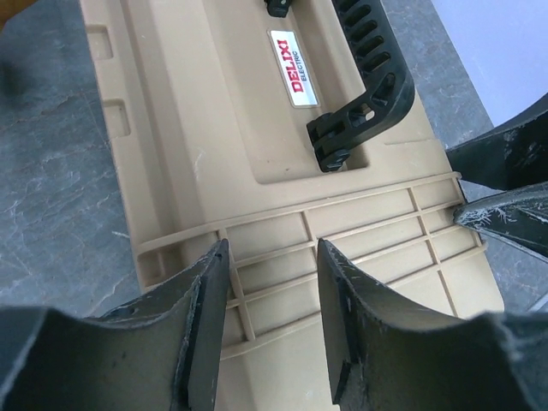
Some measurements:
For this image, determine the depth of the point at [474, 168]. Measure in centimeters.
26.7 cm
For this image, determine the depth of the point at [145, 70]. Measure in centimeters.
17.2 cm
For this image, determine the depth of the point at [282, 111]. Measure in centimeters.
21.5 cm
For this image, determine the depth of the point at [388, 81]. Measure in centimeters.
17.9 cm
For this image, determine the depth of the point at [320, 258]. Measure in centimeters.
14.1 cm
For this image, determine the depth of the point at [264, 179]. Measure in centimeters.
19.0 cm
